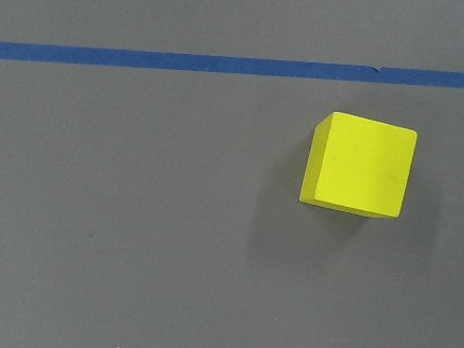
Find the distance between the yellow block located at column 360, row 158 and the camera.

Maybe 10.8 inches.

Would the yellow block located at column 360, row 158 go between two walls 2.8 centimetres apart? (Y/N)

N

